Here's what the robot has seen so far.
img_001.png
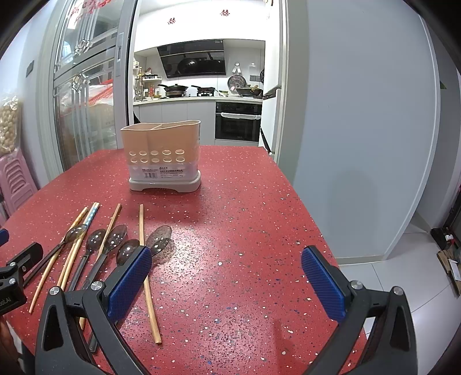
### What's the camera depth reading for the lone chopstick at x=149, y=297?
14.7 cm

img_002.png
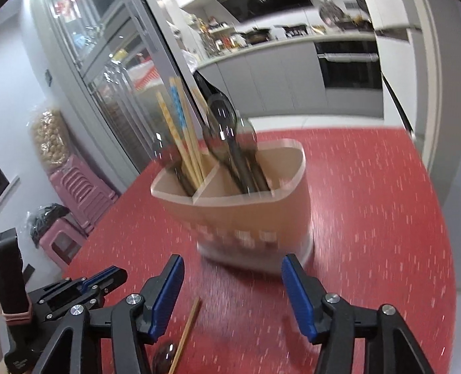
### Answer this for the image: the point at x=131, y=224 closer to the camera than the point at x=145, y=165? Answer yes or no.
yes

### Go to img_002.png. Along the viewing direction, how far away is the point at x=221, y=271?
25.4 cm

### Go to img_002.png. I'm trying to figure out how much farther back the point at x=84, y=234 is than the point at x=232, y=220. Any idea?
107.5 cm

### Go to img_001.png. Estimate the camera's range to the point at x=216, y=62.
192.0 cm

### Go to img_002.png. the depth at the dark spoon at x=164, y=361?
16.7 cm

